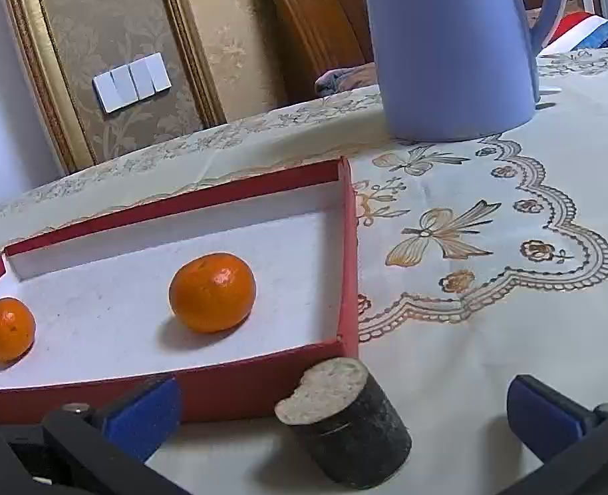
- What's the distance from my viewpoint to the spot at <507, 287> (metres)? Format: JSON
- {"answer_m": 0.218}
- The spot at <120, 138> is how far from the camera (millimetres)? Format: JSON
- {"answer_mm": 1062}
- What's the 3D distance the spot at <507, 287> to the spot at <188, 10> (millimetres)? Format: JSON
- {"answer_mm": 1108}
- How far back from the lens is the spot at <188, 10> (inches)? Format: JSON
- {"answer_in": 42.5}
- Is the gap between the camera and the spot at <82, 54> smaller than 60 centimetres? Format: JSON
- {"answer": false}
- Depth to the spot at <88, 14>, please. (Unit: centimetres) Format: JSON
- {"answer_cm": 94.7}
